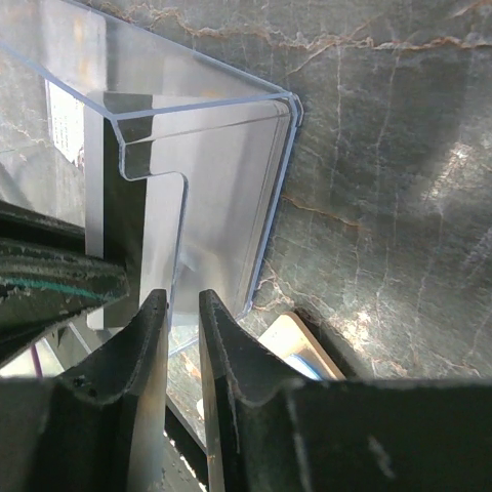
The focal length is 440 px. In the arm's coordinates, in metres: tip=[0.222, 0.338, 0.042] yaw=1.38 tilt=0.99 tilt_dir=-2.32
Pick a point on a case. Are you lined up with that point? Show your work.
Case: at (217, 174)
Spot straight below the gripper: (240, 276)
Gap right in the picture ≈ 0.006 m (as if seen from straight overhead; perspective puts the point's pixel left of the landing spot)
Gap up in the picture ≈ 0.043 m
Picture right, in the arm's axes = (cos(yaw), sin(yaw)) = (cos(1.38), sin(1.38)) = (0.190, 0.982)
Picture up, in the arm's axes = (-sin(yaw), cos(yaw)) = (-0.982, 0.190)
Move = gap right × picture right + gap up × picture up = 0.006 × (0.190, 0.982) + 0.043 × (-0.982, 0.190) = (-0.041, 0.014) m
Target = tip + move = (0.222, 0.338) + (-0.041, 0.014) = (0.181, 0.352) m
Length of the move = √((-0.041)² + 0.014²) = 0.043 m
Lined up (within 0.02 m)? 0.043 ≥ 0.02, so no
